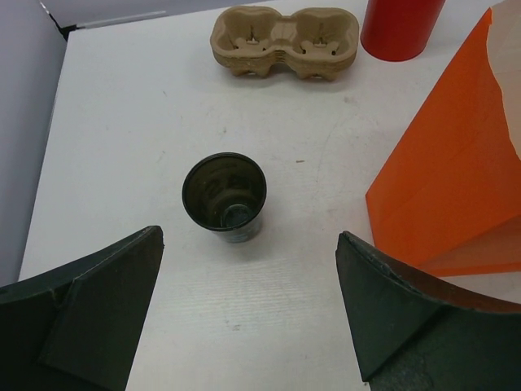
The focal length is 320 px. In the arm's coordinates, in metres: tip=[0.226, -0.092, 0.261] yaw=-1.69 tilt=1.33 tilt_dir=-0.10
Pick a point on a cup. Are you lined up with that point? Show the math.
Cup: at (225, 186)
Where the gripper would land if lowered vertically: (274, 305)
Gap right in the picture ~ -0.060 m
Gap up in the picture ~ 0.137 m
Picture right, in the arm's axes = (cos(yaw), sin(yaw)) = (cos(-1.69), sin(-1.69)) = (-0.119, -0.993)
Picture up, in the arm's axes = (-sin(yaw), cos(yaw)) = (0.993, -0.119)
Move = gap right * picture right + gap up * picture up = -0.060 * (-0.119, -0.993) + 0.137 * (0.993, -0.119) = (0.143, 0.043) m
Target = tip + move = (0.226, -0.092) + (0.143, 0.043) = (0.369, -0.049) m
Length of the move = sqrt(0.143**2 + 0.043**2) = 0.149 m
Lined up (within 0.02 m)? 0.149 >= 0.02, so no
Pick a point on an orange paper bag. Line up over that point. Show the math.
Orange paper bag: at (444, 197)
Where the gripper would land if lowered vertically: (274, 305)
Gap right in the picture ~ 0.123 m
Gap up in the picture ~ 0.046 m
Picture right, in the arm's axes = (cos(yaw), sin(yaw)) = (cos(-1.69), sin(-1.69)) = (-0.119, -0.993)
Picture up, in the arm's axes = (-sin(yaw), cos(yaw)) = (0.993, -0.119)
Move = gap right * picture right + gap up * picture up = 0.123 * (-0.119, -0.993) + 0.046 * (0.993, -0.119) = (0.031, -0.128) m
Target = tip + move = (0.226, -0.092) + (0.031, -0.128) = (0.257, -0.220) m
Length of the move = sqrt(0.031**2 + (-0.128)**2) = 0.132 m
Lined up to begin with (within 0.02 m)? 0.132 >= 0.02, so no
